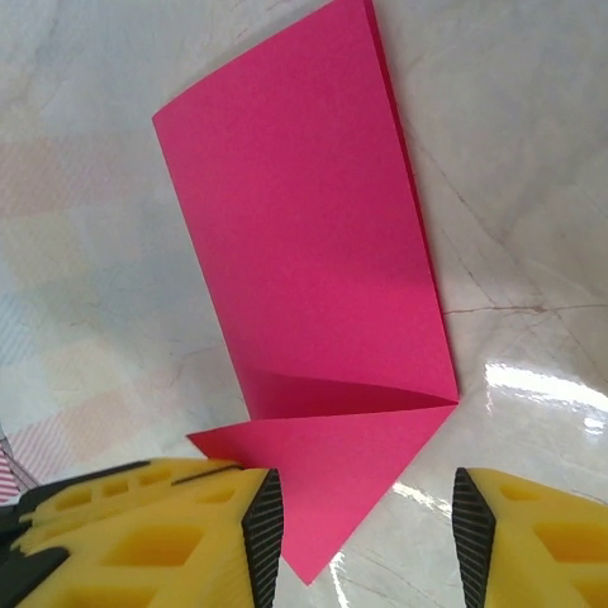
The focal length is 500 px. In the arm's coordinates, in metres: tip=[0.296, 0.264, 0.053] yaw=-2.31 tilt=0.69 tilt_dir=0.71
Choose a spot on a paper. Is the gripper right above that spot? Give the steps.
Paper: pixel (284, 151)
Where the gripper would land: (474, 396)
Offset right in the picture ≈ -0.058 m
Offset up in the picture ≈ 0.056 m
Picture right, in the arm's axes = (cos(yaw), sin(yaw)) = (cos(-2.31), sin(-2.31)) = (-0.674, -0.739)
Picture up, in the arm's axes = (-sin(yaw), cos(yaw)) = (0.739, -0.674)
Move = offset right * picture right + offset up * picture up = -0.058 * (-0.674, -0.739) + 0.056 * (0.739, -0.674) = (0.080, 0.005) m
New position = tip + move = (0.296, 0.264) + (0.080, 0.005) = (0.376, 0.269) m
Distance to move = sqrt(0.080^2 + 0.005^2) = 0.080 m
Lined up (within 0.02 m)? 0.080 >= 0.02, so no
